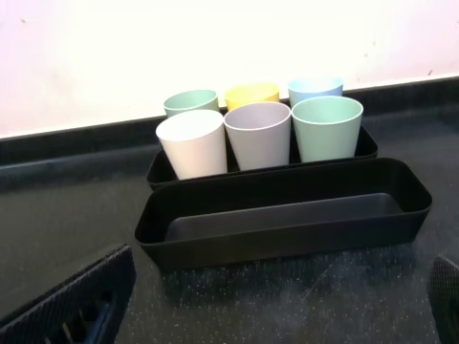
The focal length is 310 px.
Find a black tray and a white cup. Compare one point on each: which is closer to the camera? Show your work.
Black tray: at (351, 204), depth ≈ 33.8 cm
White cup: at (181, 125), depth ≈ 37.7 cm
Compare the depths: 33.8 < 37.7
Closer to the camera: black tray
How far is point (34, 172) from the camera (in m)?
0.503
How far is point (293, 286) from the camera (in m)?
0.262
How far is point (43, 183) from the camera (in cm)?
46.9
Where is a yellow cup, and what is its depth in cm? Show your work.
Position in the image: (257, 92)
Edge pixels: (226, 99), (278, 90)
Size in pixels = sqrt((278 - 226)^2 + (99 - 90)^2) = 53 px
True size ≈ 8.0 cm
Depth = focal length * true size / size in pixels = 310 * 8.0 / 53 = 46.8 cm
